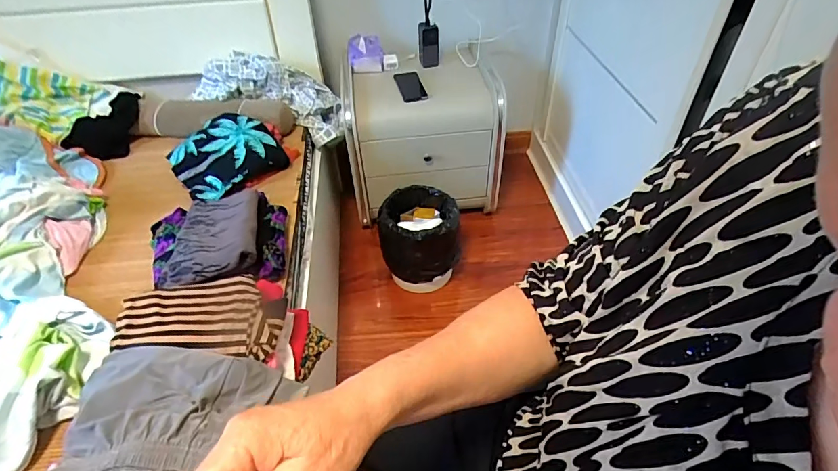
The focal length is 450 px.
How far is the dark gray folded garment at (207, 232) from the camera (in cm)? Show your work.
Opposite edges: (166, 262), (256, 262)
Real size ~ 18.0 cm
Size in pixels = 256 - 166 = 90 px
Distance = focal length * real size / size in pixels = 450 * 18.0 / 90 = 90.0 cm
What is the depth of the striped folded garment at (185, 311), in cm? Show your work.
Opposite edges: (122, 304), (260, 310)
Real size ~ 21.2 cm
Size in pixels = sqrt((260 - 122)**2 + (310 - 304)**2) = 138 px
Distance = focal length * real size / size in pixels = 450 * 21.2 / 138 = 69.1 cm
